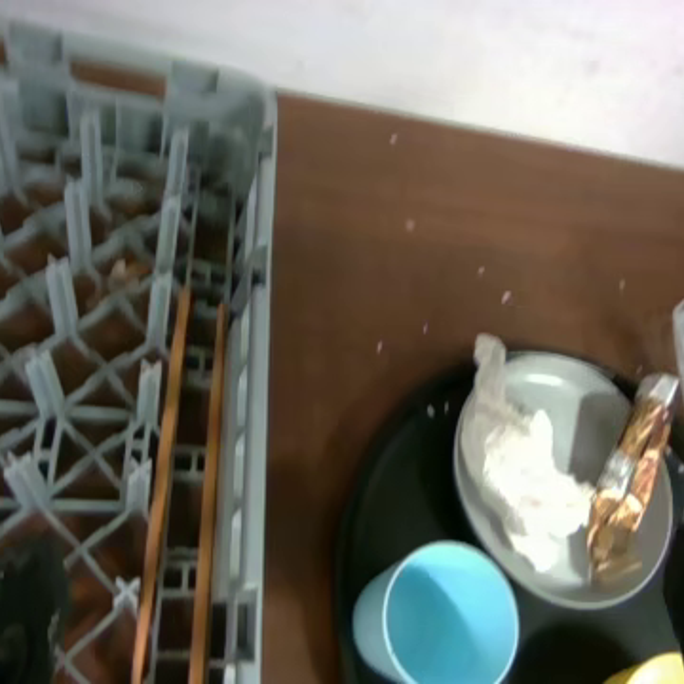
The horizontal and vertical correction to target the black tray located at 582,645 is 14.8 centimetres right and 30.4 centimetres down.
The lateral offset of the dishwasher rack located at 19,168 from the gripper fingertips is 24.2 centimetres left.
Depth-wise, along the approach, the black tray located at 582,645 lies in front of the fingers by 22.0 centimetres.
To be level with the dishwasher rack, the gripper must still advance 36.1 centimetres.
